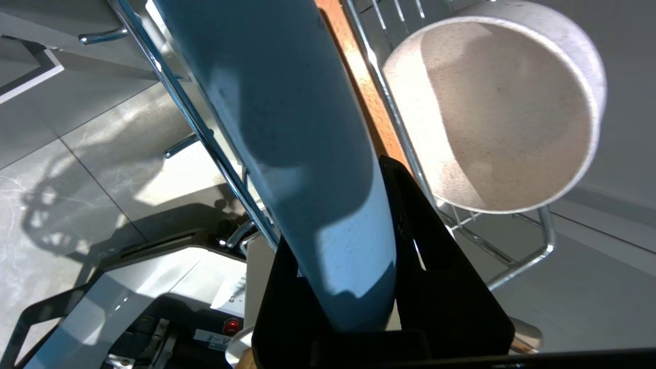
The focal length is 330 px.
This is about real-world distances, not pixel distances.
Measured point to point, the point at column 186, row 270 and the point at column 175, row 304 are 76 mm apart.
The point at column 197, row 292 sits 552 mm from the camera.
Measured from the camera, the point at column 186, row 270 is 537 mm away.
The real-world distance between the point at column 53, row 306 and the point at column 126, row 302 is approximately 131 mm.
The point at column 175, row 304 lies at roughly 565 mm from the camera.
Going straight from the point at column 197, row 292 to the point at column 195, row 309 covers 38 mm.
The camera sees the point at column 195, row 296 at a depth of 554 mm.
